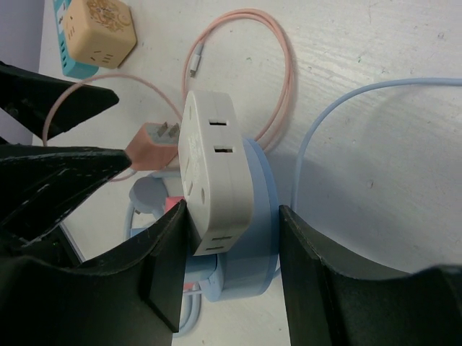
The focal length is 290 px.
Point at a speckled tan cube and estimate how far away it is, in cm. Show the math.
Pixel: (98, 25)
Edges: (65, 34), (135, 34)
Size in pixels = 135 − 65 = 70 px
Physical size ≈ 7.5 cm
Distance from the camera = focal length × physical size ÷ size in pixels = 290 × 7.5 ÷ 70 = 31.1 cm
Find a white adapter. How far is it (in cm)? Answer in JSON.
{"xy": [214, 166], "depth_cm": 10.0}
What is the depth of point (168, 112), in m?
0.294
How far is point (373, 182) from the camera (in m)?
0.170
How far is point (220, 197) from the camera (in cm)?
9.7
